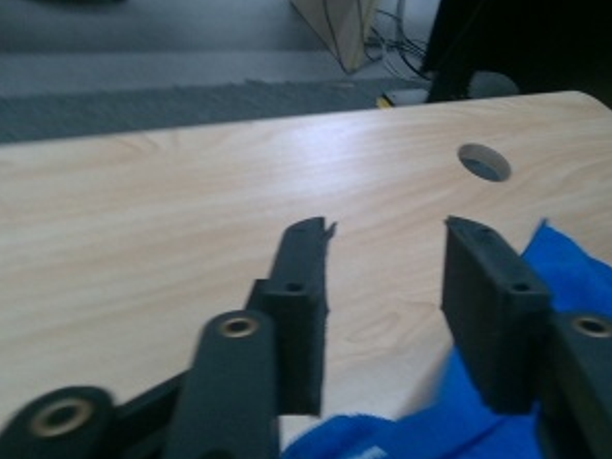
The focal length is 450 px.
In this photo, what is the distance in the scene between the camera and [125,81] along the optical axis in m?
1.315

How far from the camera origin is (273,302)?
0.073 m

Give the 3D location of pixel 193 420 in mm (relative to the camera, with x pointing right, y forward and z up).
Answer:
(-13, 52, -22)

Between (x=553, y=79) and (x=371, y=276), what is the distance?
1405 millimetres

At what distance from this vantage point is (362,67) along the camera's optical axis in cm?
166.0

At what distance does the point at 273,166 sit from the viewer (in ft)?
1.045

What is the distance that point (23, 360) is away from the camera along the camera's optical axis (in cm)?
20.3

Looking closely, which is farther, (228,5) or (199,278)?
(228,5)

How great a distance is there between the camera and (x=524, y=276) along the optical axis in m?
0.074

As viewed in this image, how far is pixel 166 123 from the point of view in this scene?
1233 mm

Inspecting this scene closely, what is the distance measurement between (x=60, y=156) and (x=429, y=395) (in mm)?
258

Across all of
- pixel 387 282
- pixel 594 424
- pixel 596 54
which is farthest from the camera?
pixel 596 54

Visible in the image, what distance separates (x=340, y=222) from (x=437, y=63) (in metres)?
1.365

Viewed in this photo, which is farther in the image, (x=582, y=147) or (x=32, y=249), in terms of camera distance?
(x=582, y=147)

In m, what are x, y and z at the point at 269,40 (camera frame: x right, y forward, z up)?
(-0.129, 1.647, 0.690)

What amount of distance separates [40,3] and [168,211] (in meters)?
1.616

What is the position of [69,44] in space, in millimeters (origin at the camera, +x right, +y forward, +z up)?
(-701, 1382, 551)

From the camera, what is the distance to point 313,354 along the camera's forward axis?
7.6cm

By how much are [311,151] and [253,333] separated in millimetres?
280

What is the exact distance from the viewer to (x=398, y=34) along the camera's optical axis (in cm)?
177.5

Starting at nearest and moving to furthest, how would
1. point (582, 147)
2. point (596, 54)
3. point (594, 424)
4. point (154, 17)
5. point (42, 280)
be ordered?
point (594, 424), point (42, 280), point (582, 147), point (596, 54), point (154, 17)

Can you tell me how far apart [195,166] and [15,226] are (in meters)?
0.106

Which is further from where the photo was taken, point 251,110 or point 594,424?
point 251,110
